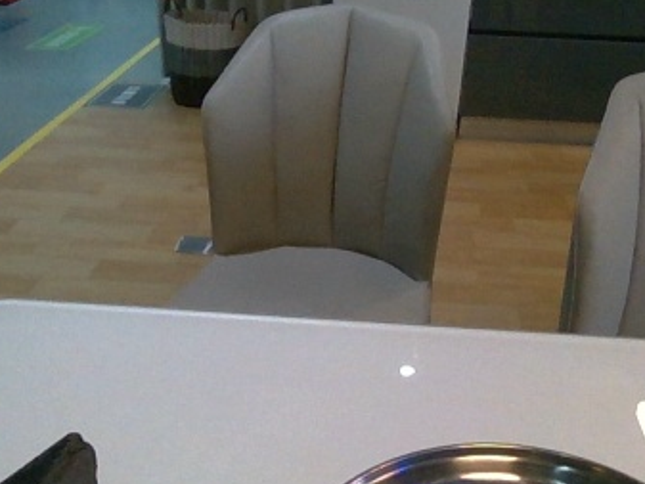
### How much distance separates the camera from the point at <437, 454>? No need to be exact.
It's about 398 mm away.

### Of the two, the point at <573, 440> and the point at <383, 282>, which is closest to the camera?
The point at <573, 440> is nearer the lens.

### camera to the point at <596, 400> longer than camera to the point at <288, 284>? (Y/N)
N.

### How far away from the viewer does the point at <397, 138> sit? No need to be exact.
About 1456 mm from the camera.

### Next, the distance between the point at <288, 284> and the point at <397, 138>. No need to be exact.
Somewhere around 342 mm.

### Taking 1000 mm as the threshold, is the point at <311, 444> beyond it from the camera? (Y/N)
N.

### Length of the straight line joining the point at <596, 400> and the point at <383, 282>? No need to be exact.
Estimated: 787 mm.

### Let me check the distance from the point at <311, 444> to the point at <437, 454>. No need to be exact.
Close to 247 mm.

